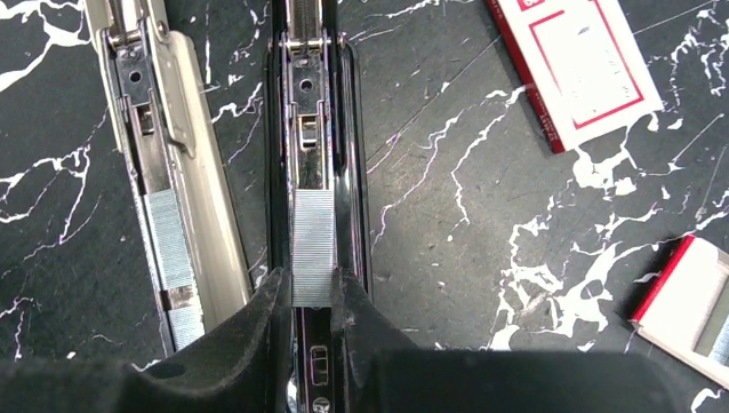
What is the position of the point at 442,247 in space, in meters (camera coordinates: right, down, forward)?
(0.030, 0.016, 0.195)

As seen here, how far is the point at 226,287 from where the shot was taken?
7.60 inches

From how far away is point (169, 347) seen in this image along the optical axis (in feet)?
0.539

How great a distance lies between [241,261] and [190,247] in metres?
0.028

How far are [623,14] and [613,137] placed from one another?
0.045m

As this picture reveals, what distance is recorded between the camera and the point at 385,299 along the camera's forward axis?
0.638ft

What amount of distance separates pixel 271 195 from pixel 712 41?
179 millimetres

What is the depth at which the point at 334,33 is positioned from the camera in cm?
16.9

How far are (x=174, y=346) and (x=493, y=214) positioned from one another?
12.7cm

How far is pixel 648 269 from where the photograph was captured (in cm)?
19.5

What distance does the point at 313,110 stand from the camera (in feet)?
0.554

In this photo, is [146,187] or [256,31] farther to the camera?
[256,31]

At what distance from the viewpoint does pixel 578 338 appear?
194 mm

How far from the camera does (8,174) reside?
0.643 ft

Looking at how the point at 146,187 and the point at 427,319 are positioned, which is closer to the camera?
the point at 146,187

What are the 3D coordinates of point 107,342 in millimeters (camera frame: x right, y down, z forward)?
(-105, 55, 194)

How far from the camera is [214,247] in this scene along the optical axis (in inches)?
7.57

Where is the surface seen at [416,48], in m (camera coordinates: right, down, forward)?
(0.020, -0.062, 0.197)

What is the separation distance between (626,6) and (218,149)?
168 mm

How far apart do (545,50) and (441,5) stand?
1.72 inches

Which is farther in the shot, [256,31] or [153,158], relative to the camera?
[256,31]
